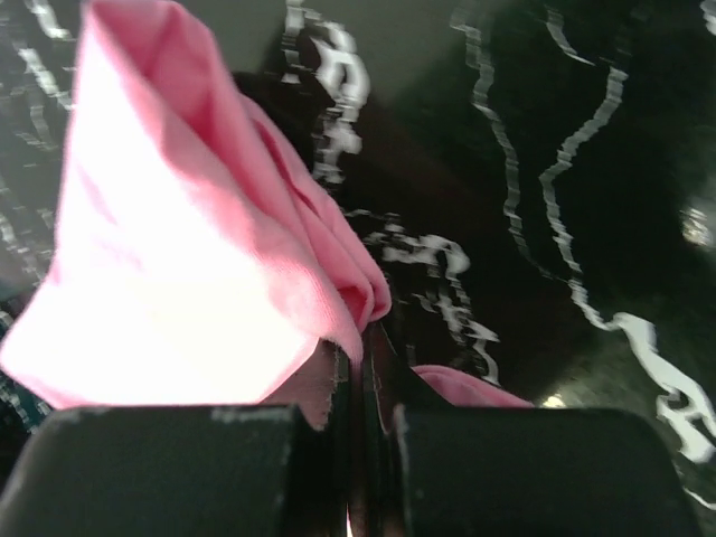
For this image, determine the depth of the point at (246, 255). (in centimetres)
About 13 centimetres.

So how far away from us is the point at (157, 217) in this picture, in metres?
About 0.15 metres.

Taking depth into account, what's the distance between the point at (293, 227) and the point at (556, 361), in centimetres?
About 10 centimetres.

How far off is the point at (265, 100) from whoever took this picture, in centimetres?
About 17 centimetres.

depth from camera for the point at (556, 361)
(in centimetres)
About 15 centimetres.

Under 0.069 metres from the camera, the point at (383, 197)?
No.

